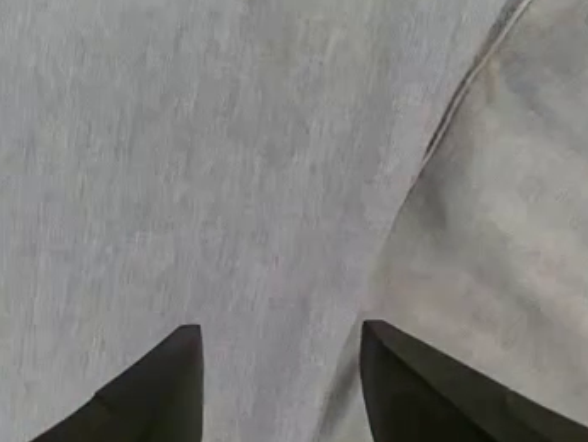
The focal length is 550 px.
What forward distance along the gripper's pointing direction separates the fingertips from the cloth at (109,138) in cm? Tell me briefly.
Estimated 13.2 cm.
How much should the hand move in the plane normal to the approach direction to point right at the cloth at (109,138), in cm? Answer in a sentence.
Go 6.0 cm left and 2.5 cm up.
